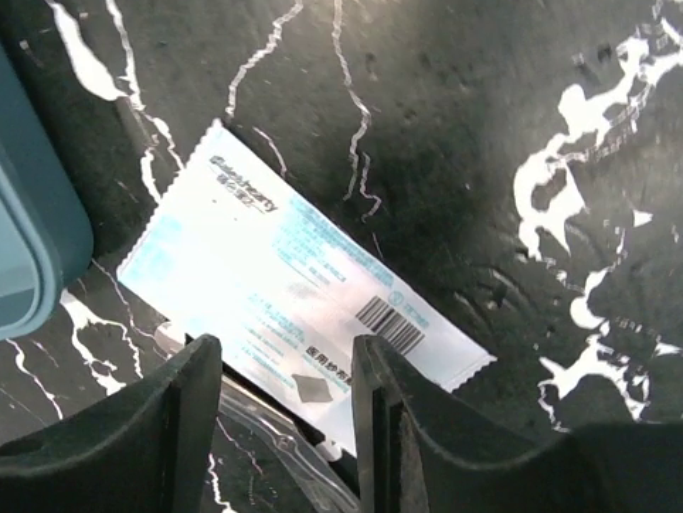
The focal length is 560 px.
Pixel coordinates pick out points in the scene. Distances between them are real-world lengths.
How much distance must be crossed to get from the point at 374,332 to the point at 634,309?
0.069 m

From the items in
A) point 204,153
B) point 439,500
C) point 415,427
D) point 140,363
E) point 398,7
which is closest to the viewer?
point 439,500

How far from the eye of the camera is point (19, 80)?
0.499 feet

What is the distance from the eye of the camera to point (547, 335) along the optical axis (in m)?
0.155

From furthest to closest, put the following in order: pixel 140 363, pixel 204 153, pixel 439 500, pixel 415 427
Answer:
pixel 140 363
pixel 204 153
pixel 415 427
pixel 439 500

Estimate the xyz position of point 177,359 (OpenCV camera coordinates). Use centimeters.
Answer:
(-3.5, 2.2, 11.8)

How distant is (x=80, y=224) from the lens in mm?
159

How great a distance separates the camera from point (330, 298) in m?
0.162

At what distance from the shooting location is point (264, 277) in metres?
0.162

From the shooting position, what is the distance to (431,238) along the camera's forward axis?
0.150 m

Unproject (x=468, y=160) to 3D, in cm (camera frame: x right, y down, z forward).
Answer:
(3.1, -2.3, 14.1)

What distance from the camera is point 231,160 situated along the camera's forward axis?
0.492 ft

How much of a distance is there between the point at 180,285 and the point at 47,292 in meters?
0.037

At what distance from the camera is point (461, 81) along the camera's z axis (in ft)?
0.438

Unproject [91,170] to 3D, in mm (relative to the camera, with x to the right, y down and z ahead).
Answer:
(-73, -25, 160)

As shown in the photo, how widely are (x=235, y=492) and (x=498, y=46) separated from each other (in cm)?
17.2

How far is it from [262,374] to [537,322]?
84 millimetres

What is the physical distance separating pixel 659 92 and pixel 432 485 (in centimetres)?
10.8

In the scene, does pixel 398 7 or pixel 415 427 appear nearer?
pixel 415 427

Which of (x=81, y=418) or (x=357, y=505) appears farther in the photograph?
(x=357, y=505)

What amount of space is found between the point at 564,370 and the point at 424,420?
0.293 ft

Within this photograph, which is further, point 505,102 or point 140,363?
point 140,363

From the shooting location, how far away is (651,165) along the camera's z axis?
13.3 centimetres
